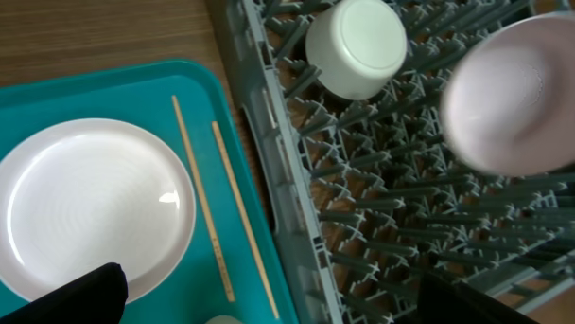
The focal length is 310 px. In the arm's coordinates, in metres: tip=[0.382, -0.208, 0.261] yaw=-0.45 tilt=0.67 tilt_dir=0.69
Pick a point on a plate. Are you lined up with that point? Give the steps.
Plate: pixel (88, 200)
Going straight down, the gripper lands at: (196, 233)
Offset right in the image ~ -0.110 m
Offset up in the image ~ 0.034 m
Image right, in the arm's axes = (cos(yaw), sin(yaw)) = (cos(-0.45), sin(-0.45)) = (0.900, -0.435)
Image up, in the arm's axes = (-sin(yaw), cos(yaw)) = (0.435, 0.900)
Move = offset right * image right + offset up * image up = -0.110 * (0.900, -0.435) + 0.034 * (0.435, 0.900) = (-0.084, 0.078) m
Goal = tip + move = (0.382, -0.208) + (-0.084, 0.078) = (0.298, -0.130) m
Distance to move = sqrt((-0.084)**2 + 0.078**2) = 0.115 m
Lined up (within 0.02 m)? 0.115 >= 0.02, so no
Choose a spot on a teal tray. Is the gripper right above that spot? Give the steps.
Teal tray: pixel (126, 94)
Going straight down, the gripper lands at: (196, 233)
Offset right in the image ~ -0.082 m
Offset up in the image ~ 0.150 m
Image right, in the arm's axes = (cos(yaw), sin(yaw)) = (cos(-0.45), sin(-0.45)) = (0.900, -0.435)
Image up, in the arm's axes = (-sin(yaw), cos(yaw)) = (0.435, 0.900)
Move = offset right * image right + offset up * image up = -0.082 * (0.900, -0.435) + 0.150 * (0.435, 0.900) = (-0.009, 0.171) m
Goal = tip + move = (0.382, -0.208) + (-0.009, 0.171) = (0.373, -0.037) m
Distance to move = sqrt((-0.009)**2 + 0.171**2) = 0.171 m
Lined up (within 0.02 m)? 0.171 >= 0.02, so no
